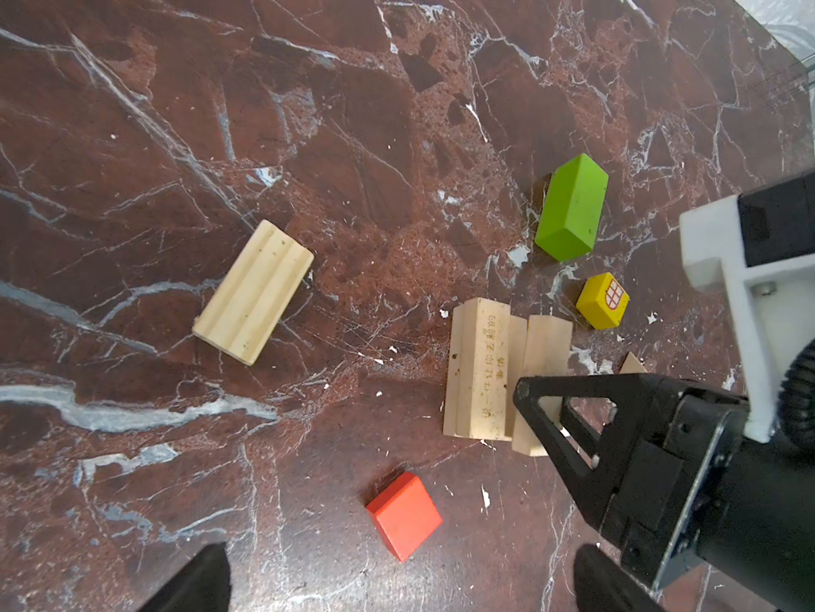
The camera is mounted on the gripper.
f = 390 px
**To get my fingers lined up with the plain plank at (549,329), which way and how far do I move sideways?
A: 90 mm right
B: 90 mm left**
A

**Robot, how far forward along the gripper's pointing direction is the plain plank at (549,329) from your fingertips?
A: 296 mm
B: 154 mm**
B

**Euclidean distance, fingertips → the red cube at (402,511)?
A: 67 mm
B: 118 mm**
B

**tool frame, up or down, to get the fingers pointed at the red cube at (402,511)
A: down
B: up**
A

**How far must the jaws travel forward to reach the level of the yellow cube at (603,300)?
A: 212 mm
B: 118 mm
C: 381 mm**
A

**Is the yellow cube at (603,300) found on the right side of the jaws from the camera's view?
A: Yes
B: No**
A

